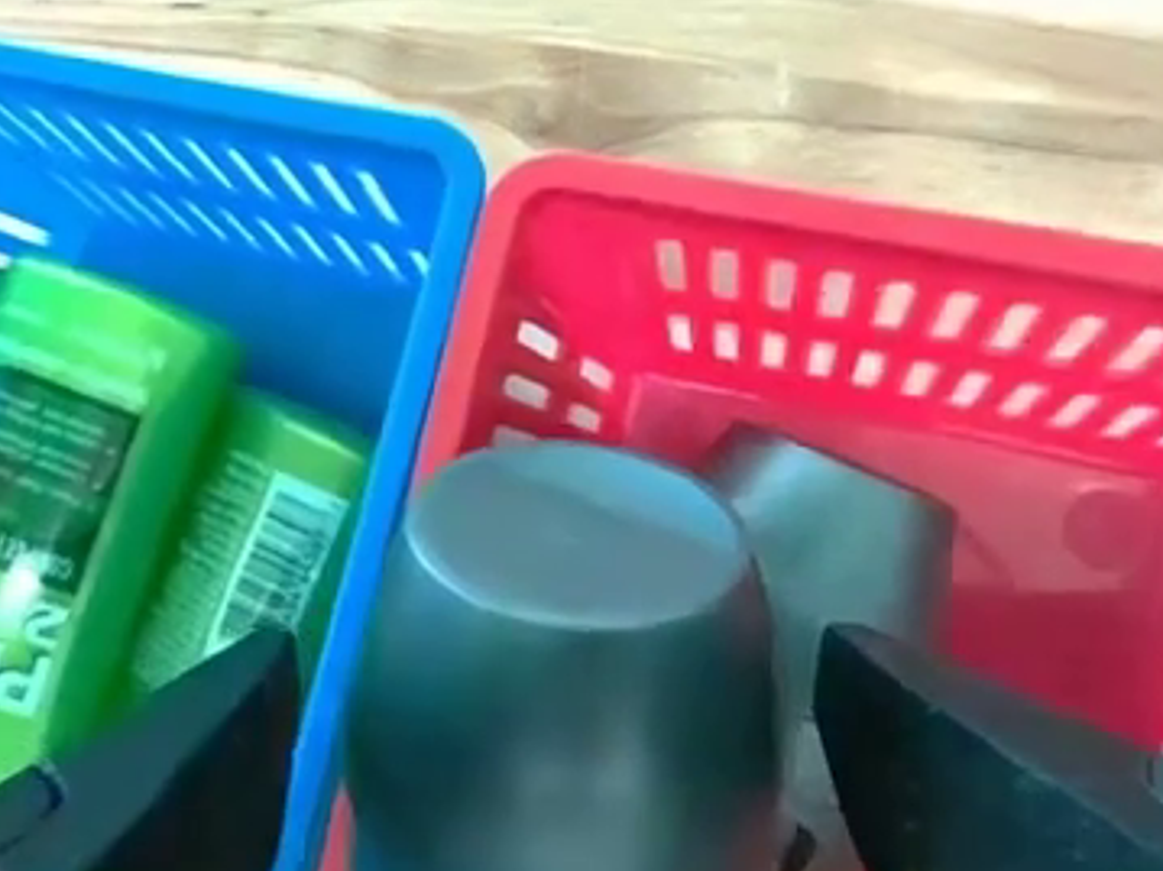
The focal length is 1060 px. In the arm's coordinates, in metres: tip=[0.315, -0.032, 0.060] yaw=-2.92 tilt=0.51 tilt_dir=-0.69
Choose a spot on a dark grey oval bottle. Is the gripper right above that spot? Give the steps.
Dark grey oval bottle: at (562, 752)
Going straight down, the gripper lands at: (583, 686)
Offset right in the image ≈ 0.003 m
Offset up in the image ≈ -0.003 m
Image right, in the arm's axes = (cos(yaw), sin(yaw)) = (cos(-2.92), sin(-2.92)) = (-0.976, -0.220)
Image up, in the arm's axes = (-sin(yaw), cos(yaw)) = (0.220, -0.976)
Move = offset right * image right + offset up * image up = 0.003 * (-0.976, -0.220) + (-0.003) * (0.220, -0.976) = (-0.004, 0.002) m
New position = tip + move = (0.315, -0.032) + (-0.004, 0.002) = (0.311, -0.030) m
Length of the move = sqrt((-0.004)^2 + 0.002^2) = 0.004 m
Lined up (within 0.02 m)? 0.004 < 0.02, so yes
